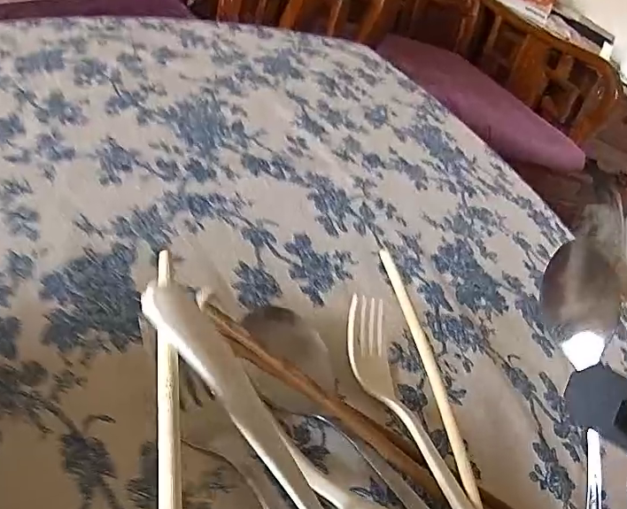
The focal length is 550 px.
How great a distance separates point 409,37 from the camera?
145.3 cm

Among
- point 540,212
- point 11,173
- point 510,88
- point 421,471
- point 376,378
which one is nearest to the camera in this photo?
point 421,471

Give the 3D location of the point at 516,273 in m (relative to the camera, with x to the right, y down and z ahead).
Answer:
(0.148, 0.005, 0.379)

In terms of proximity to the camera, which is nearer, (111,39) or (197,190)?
(197,190)

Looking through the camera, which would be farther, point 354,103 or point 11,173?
point 354,103

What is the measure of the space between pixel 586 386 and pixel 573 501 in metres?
0.130

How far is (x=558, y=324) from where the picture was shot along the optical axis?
0.164 metres

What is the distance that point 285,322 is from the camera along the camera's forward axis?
0.239 m

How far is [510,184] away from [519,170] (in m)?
0.595

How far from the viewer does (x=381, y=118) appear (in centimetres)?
51.4

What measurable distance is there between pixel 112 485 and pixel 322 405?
8.9 cm

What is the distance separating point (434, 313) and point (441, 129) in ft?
1.009

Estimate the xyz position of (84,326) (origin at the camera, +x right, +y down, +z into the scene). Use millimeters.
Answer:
(-96, 28, 214)

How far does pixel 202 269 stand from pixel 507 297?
202 millimetres

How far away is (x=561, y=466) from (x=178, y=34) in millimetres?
530

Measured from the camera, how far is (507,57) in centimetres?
139.5

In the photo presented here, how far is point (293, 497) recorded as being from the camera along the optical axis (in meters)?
0.177

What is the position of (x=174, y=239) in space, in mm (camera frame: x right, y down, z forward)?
(-71, -9, 277)

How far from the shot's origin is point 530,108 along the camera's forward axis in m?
1.324

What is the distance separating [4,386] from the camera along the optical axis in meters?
0.180

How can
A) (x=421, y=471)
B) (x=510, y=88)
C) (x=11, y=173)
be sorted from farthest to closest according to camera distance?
1. (x=510, y=88)
2. (x=11, y=173)
3. (x=421, y=471)

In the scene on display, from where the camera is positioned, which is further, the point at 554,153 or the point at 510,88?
the point at 510,88

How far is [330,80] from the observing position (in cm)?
55.6
